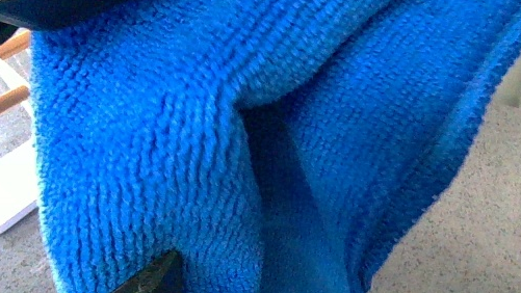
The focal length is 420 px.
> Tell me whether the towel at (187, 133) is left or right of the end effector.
Left.
